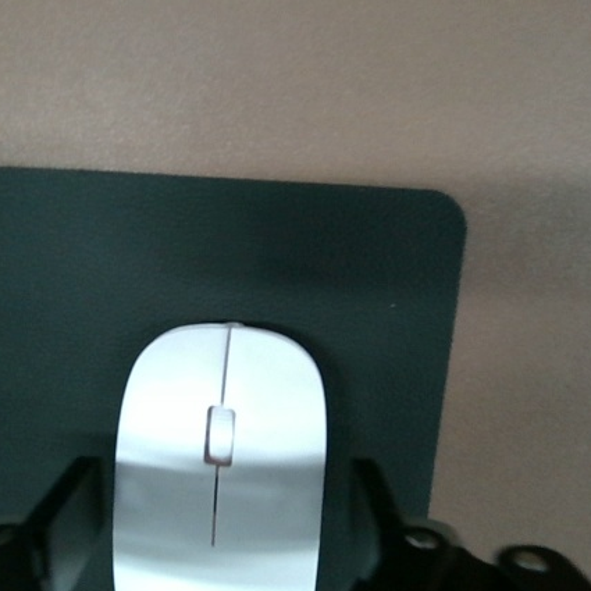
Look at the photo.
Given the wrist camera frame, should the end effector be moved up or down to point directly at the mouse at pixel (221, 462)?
Up.
